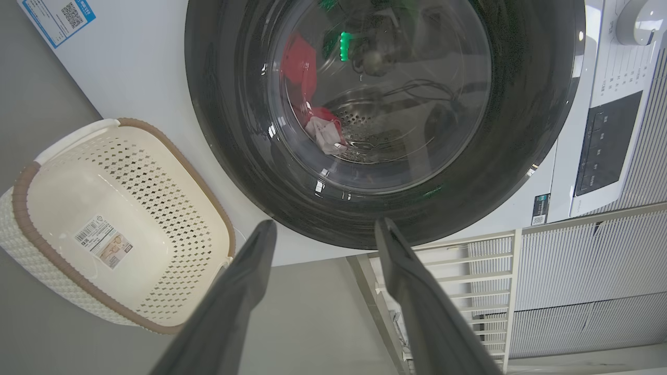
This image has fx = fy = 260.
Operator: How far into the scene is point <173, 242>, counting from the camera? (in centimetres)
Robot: Close to 53.0 cm.
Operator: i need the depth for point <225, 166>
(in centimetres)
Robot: About 41.4 cm.
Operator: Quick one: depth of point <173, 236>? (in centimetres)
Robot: Looks like 52.7 cm.
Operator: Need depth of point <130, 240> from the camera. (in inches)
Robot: It's about 18.4 in away.
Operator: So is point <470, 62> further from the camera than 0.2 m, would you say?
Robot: Yep.
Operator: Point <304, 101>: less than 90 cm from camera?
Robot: Yep.
